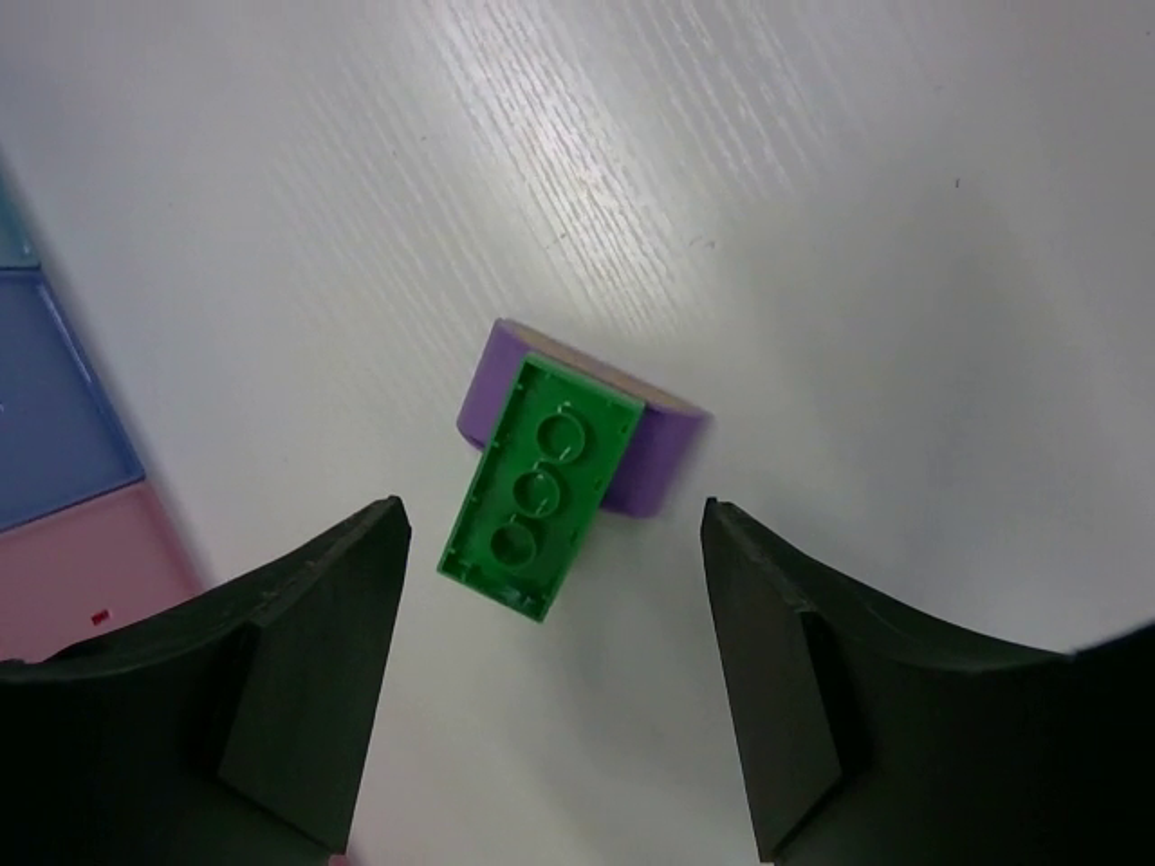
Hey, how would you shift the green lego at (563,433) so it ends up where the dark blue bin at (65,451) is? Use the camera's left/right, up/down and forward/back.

15.3 cm left, 0.6 cm down, 3.8 cm forward

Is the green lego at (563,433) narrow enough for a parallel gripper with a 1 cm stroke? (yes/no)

no

